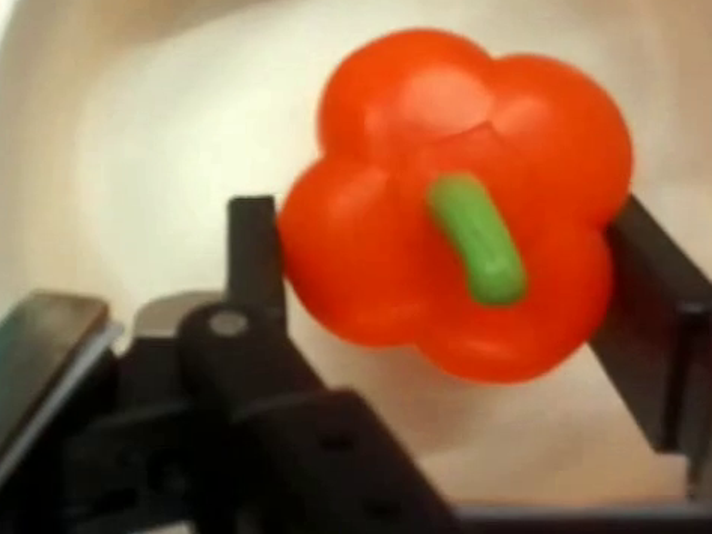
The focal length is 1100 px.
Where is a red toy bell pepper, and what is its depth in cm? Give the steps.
Pixel: (410, 125)
Edges: (414, 351), (508, 56)
Apparent size = √((508 − 414)² + (351 − 56)²) = 310 px
True size ≈ 4.3 cm
Depth = focal length × true size ÷ apparent size = 1100 × 4.3 ÷ 310 = 15.3 cm
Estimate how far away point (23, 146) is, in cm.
18.2
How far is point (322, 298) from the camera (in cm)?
15.0
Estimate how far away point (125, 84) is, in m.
0.214
